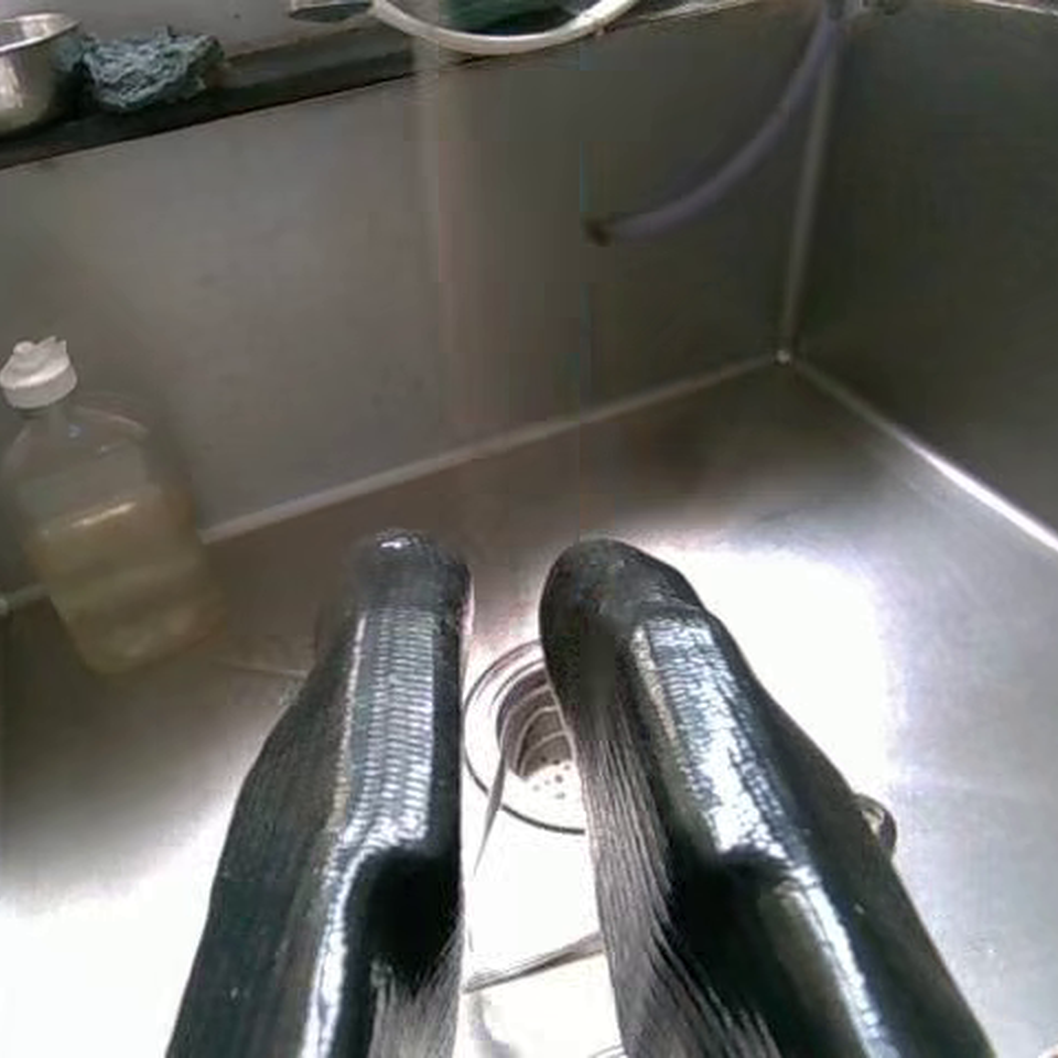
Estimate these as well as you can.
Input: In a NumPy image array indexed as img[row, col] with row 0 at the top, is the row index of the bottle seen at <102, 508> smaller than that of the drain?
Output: yes
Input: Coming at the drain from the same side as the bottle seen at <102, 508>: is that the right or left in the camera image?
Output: left
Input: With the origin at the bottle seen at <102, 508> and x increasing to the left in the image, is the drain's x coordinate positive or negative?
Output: negative
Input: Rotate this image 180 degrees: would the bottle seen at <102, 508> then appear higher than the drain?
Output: no
